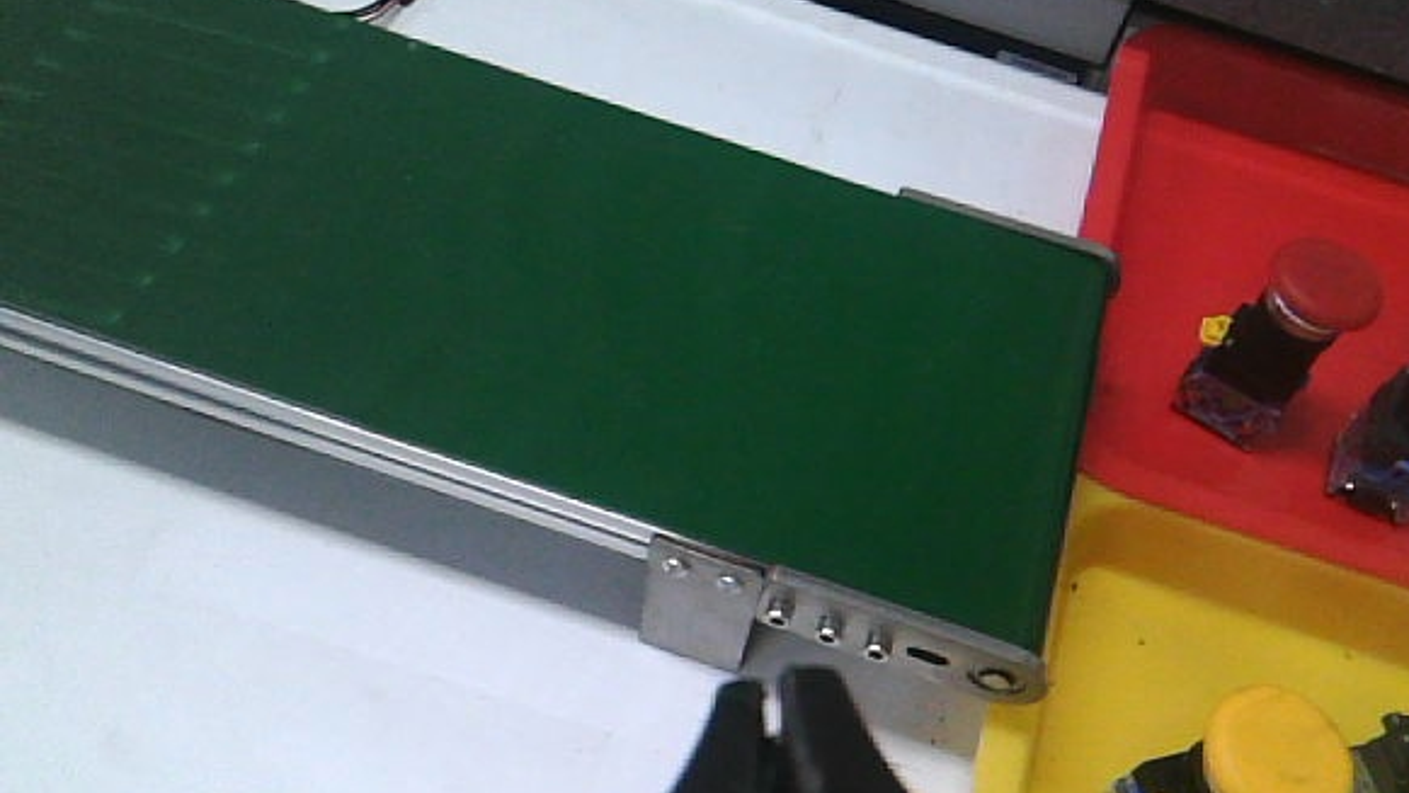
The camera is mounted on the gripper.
If the yellow button seen at column 1274, row 755 were dragged vertically to the bottom of the photo, would the bottom-right quarter contain it? Answer: Yes
Tapping the red button seen at column 1322, row 282 on its right edge sends it which way, away from the centre or toward the centre of the image? Answer: Toward the centre
To slip past the red button seen at column 1322, row 282 without contact, should the gripper travel along the right or left part of the frame? Answer: Left
